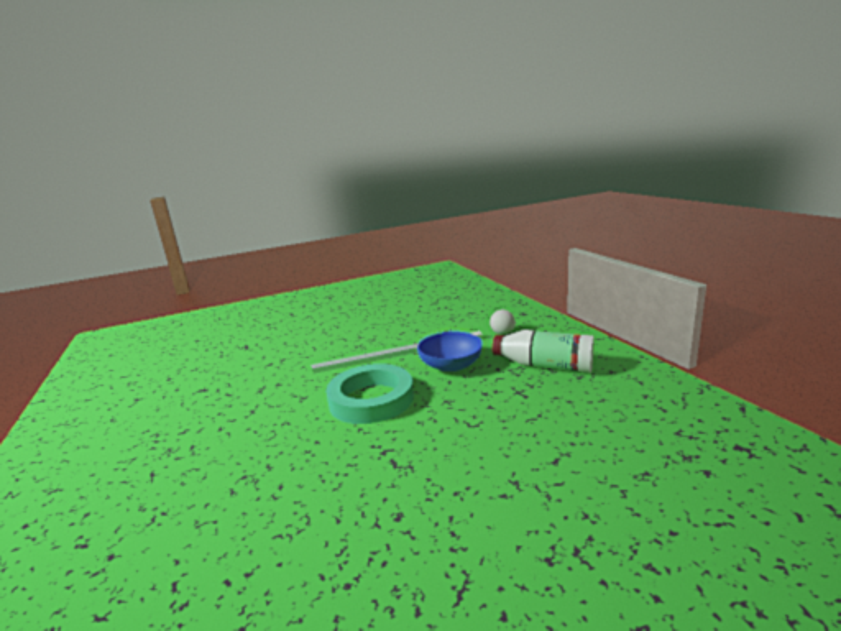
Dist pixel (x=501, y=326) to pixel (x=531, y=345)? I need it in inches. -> 5 inches
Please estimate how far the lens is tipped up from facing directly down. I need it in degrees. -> 69°
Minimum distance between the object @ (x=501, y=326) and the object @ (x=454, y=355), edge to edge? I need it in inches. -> 3 inches
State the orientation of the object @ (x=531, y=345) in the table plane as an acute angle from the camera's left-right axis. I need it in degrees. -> 24°
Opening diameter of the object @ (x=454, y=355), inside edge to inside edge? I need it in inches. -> 3 inches
